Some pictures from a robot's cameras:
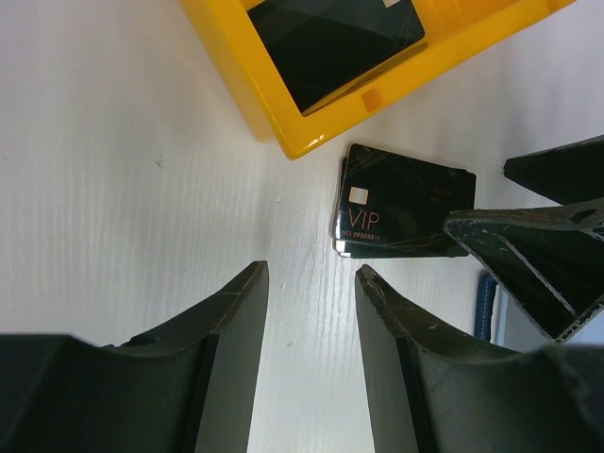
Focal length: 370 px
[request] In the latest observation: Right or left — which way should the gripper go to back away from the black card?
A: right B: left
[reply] B
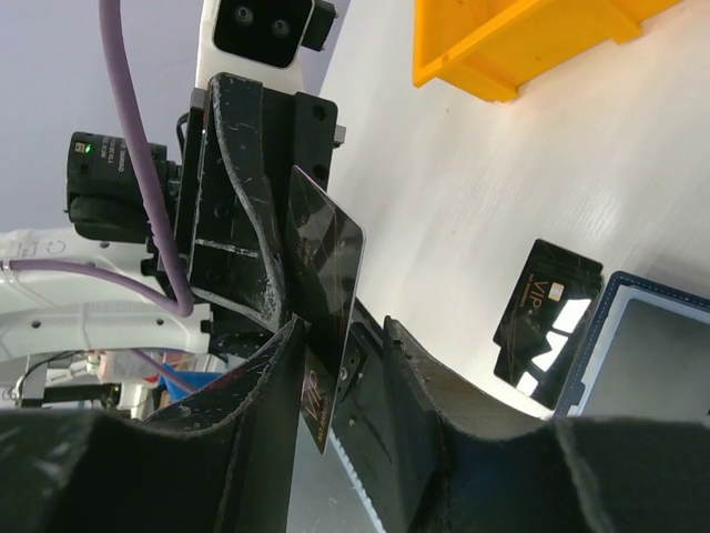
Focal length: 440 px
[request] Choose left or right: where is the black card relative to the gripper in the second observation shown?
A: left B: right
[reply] B
